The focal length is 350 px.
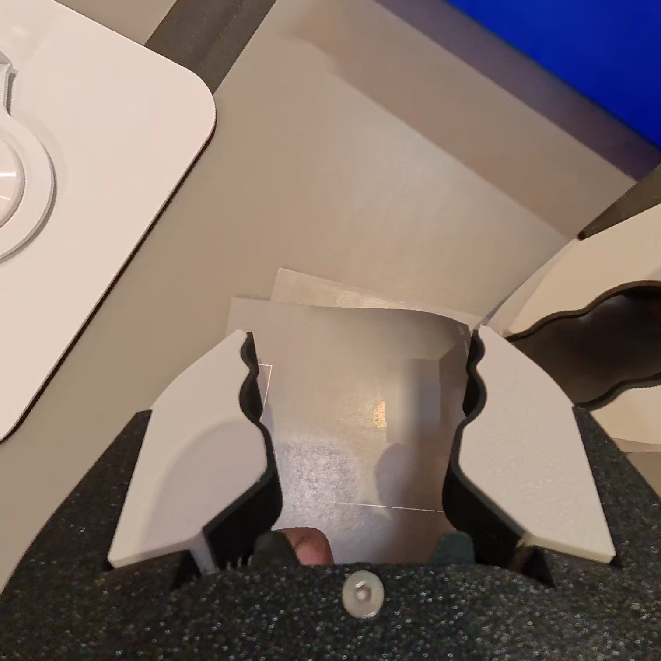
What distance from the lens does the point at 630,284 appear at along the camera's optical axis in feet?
0.369

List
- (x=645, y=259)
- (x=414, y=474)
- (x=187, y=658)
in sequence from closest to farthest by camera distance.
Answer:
(x=187, y=658), (x=645, y=259), (x=414, y=474)

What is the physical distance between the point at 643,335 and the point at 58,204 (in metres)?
0.315

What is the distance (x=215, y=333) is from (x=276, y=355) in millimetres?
34

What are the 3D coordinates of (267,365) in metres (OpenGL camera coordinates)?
(-0.030, -0.018, -0.177)

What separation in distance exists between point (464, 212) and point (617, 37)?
0.359 feet

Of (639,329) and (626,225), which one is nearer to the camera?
(626,225)

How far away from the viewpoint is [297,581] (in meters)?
0.049

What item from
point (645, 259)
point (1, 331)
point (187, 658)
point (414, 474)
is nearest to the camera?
point (187, 658)

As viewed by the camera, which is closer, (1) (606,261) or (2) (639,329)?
(1) (606,261)

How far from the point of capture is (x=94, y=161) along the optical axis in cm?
20.3

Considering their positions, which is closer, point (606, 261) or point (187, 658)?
point (187, 658)

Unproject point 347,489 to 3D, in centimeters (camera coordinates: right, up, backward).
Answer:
(0.9, -7.5, -15.9)

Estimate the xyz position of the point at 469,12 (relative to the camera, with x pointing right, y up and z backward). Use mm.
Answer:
(85, 190, -218)

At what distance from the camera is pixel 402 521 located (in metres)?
0.156

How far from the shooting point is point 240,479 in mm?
71

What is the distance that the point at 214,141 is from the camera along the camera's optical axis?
8.18 inches

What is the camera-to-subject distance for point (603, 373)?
0.173m

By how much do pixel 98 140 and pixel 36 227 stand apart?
0.181 ft

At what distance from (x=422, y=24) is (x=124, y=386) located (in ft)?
0.870

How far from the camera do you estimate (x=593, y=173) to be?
0.647ft

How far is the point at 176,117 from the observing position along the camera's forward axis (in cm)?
20.7

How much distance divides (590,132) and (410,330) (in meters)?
0.164
